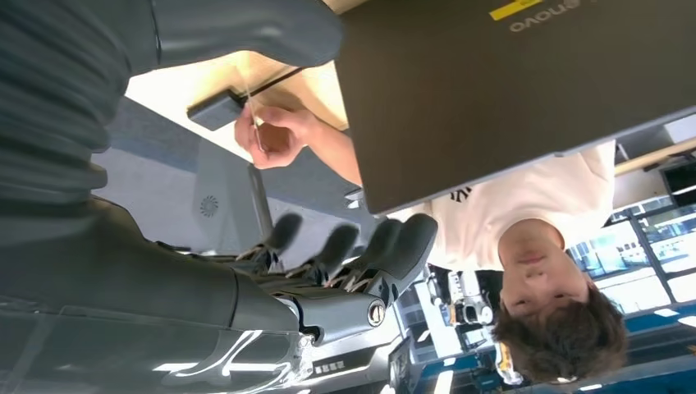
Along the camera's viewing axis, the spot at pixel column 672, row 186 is 241.9 cm out.
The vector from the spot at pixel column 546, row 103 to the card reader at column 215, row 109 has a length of 37.1 cm.
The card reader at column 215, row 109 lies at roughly 44.7 cm from the camera.
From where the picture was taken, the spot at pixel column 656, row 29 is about 23.4 cm away.
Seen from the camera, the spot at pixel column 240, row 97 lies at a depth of 45.4 cm.
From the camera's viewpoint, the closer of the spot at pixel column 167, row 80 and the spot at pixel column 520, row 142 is the spot at pixel column 520, row 142.
